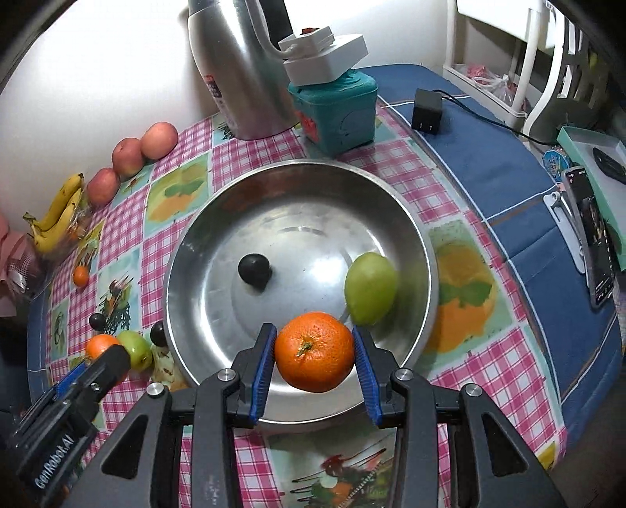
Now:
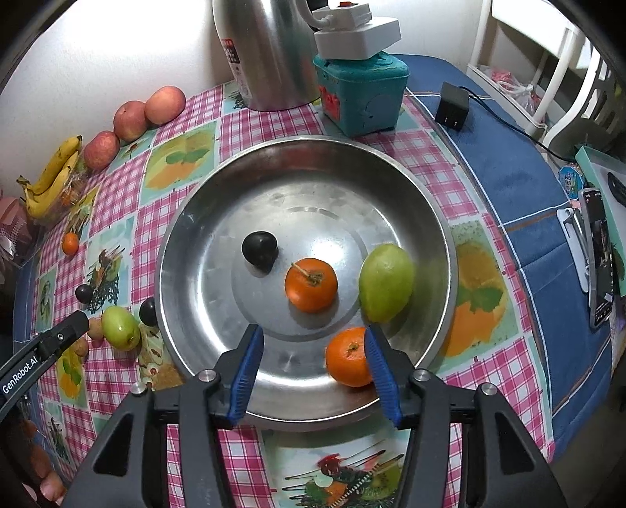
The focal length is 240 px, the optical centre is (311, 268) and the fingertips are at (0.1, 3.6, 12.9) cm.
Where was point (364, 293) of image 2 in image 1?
[349, 300]
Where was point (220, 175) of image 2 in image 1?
[214, 204]
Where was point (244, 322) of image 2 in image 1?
[246, 336]
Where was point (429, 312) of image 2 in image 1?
[415, 312]
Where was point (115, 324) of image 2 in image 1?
[128, 346]
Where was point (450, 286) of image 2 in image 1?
[431, 285]
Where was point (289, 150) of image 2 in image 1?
[275, 176]
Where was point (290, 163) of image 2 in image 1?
[277, 188]
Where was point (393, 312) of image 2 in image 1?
[379, 315]
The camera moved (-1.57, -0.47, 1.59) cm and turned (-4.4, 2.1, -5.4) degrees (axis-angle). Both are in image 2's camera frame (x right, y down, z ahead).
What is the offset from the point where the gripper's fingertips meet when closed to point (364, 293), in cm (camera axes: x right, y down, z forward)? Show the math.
In image 1: (349, 300)
Lens distortion: small
Without the rotation = (349, 300) rotated by (4.4, -2.1, 5.4) degrees = (338, 284)
Disparity in x = 338 − 364 = -26 px
Pixels from centre = 338 − 311 = 27 px
Depth = (focal length × move right − pixels from centre × move ahead) / disparity = (240 × (-1.57) − 27 × 1.59) / (-26) = (-376.8 − 42.93) / (-26) = -419.73 / (-26) = 16.1 cm
Right of the camera = (x − centre x) × depth / focal length = (364 − 311) × 16.1 / 240 = 3.6 cm
Down from the camera = (y − centre y) × depth / focal length = (293 − 268) × 16.1 / 240 = 1.7 cm
Offset = (right, down, depth) − fingertips = (3.6, 1.7, 16.1) − (0.1, 3.6, 12.9) = (3.5, -1.9, 3.2) cm
Between the fingers? no
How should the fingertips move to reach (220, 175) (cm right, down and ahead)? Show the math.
In image 1: (214, 204)
Lens distortion: noticeable, but triangulation still works here
Without the rotation = (214, 204) rotated by (4.4, -2.1, 5.4) degrees = (209, 173)
Disparity in x = 209 − 220 = -11 px
Pixels from centre = 209 − 311 = -102 px
Depth = (focal length × move right − pixels from centre × move ahead) / disparity = (240 × (-1.57) − (-102) × 1.59) / (-11) = (-376.8 − (-162.18)) / (-11) = -214.62 / (-11) = 19.5 cm
Right of the camera ≈ -8.3 cm
Down from the camera ≈ -8.5 cm
Offset = (right, down, depth) − fingertips = (-8.3, -8.5, 19.5) − (0.1, 3.6, 12.9) = (-8.4, -12.1, 6.6) cm
Between the fingers? no
